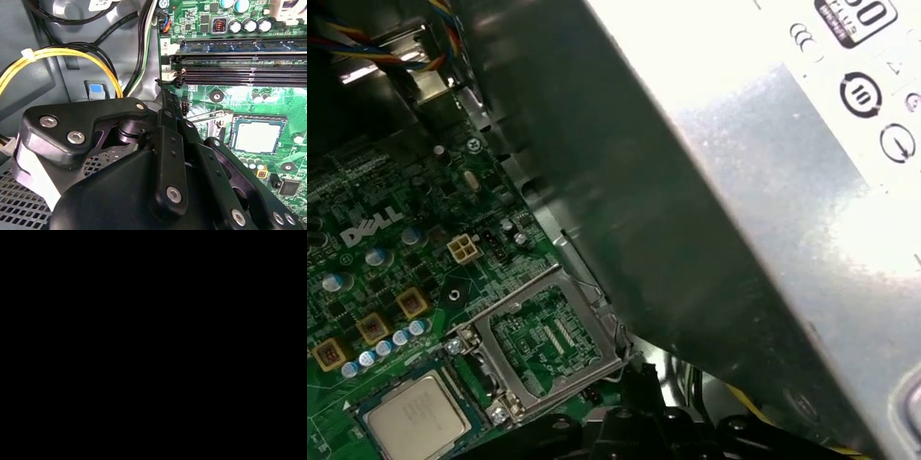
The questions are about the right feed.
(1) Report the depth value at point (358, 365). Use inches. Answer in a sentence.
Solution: From the viewpoint of this photo, point (358, 365) is 6.2 inches away.
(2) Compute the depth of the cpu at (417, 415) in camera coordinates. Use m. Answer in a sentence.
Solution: The z-distance from the camera to the cpu at (417, 415) is 0.157 meters.
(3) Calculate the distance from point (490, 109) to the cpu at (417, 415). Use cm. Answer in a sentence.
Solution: The actual distance between point (490, 109) and the cpu at (417, 415) is close to 13.6 centimeters.
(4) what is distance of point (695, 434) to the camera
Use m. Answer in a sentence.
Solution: In camera coordinates, point (695, 434) has a depth of 0.102 meters.
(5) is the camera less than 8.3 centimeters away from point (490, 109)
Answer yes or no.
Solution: no
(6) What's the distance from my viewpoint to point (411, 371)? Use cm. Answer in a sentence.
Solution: The depth of point (411, 371) is 16.1 centimeters.
